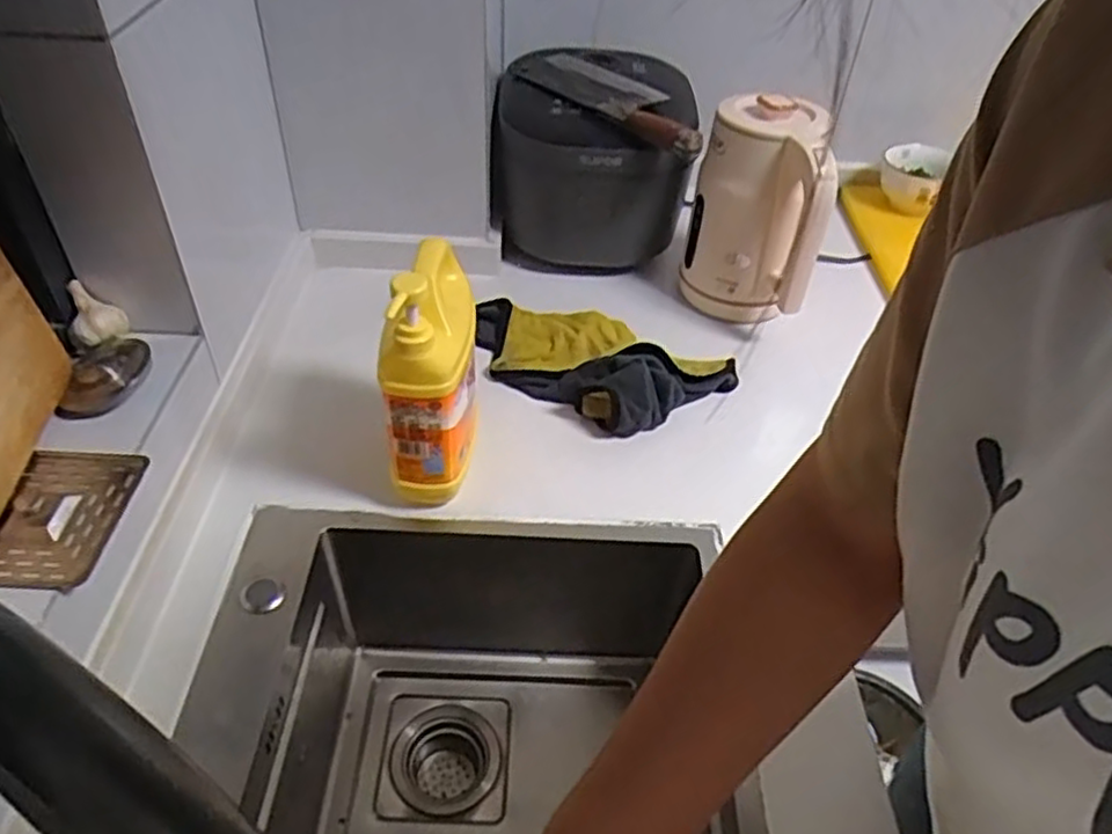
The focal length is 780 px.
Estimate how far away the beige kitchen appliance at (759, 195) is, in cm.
96.1
